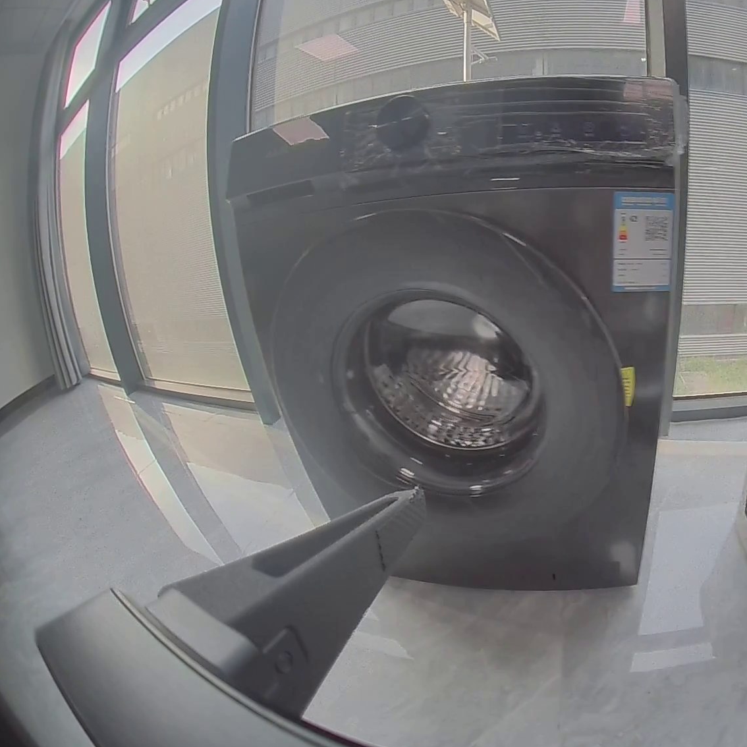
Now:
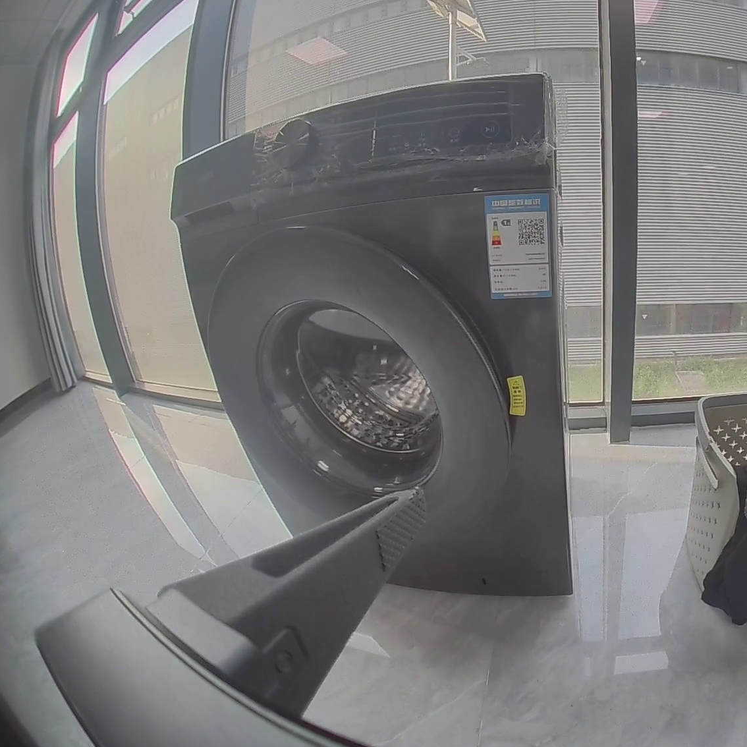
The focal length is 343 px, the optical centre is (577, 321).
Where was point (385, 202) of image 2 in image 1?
[508, 190]
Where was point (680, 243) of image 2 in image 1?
[719, 244]
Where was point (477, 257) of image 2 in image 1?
[601, 250]
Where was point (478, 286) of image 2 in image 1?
[600, 278]
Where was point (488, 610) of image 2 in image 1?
[554, 606]
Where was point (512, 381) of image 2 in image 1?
[624, 372]
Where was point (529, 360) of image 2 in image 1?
[638, 352]
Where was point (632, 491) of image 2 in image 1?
[678, 485]
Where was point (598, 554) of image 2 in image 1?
[654, 545]
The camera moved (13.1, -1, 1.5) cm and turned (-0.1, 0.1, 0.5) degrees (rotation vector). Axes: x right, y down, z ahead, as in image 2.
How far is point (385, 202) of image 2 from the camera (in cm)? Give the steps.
Match in image 1: (508, 190)
Lens distortion: too large to triangulate
Depth: about 32.4 cm
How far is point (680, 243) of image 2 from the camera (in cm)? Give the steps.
Match in image 1: (719, 244)
Lens distortion: too large to triangulate
Depth: about 101.1 cm
